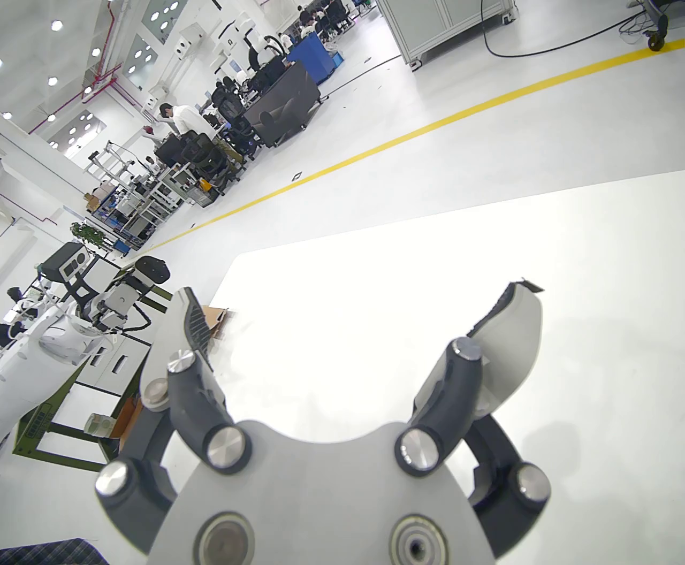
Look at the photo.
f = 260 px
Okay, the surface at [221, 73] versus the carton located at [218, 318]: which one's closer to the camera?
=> carton located at [218, 318]
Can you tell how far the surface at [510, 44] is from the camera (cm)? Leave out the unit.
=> 179.4
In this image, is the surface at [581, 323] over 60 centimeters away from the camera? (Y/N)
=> N
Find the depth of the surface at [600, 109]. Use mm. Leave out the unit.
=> 1045
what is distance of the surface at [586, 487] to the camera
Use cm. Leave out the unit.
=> 17.7
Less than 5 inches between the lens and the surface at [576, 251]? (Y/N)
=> N
